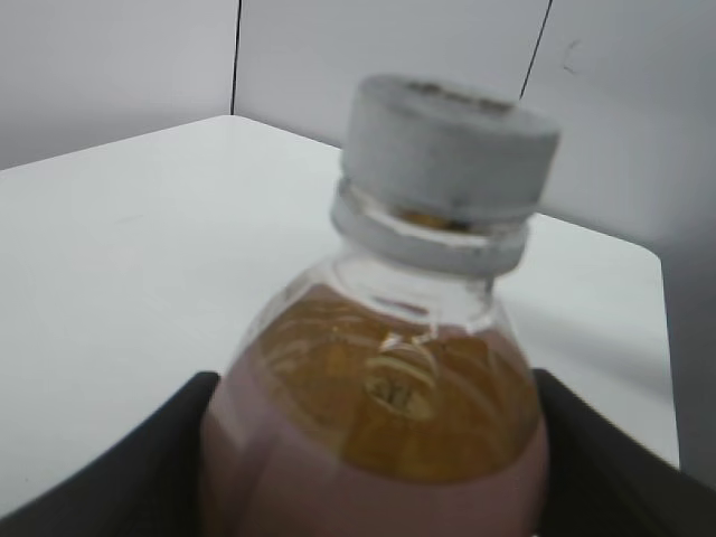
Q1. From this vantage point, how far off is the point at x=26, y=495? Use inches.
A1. around 9.0 inches

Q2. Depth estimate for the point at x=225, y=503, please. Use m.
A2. around 0.085 meters

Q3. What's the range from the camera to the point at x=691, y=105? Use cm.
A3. around 53.8 centimeters

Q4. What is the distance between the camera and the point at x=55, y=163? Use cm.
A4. around 50.5 centimeters

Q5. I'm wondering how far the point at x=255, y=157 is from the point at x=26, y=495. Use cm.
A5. around 44.5 centimeters

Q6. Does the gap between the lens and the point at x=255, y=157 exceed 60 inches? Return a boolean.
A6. false

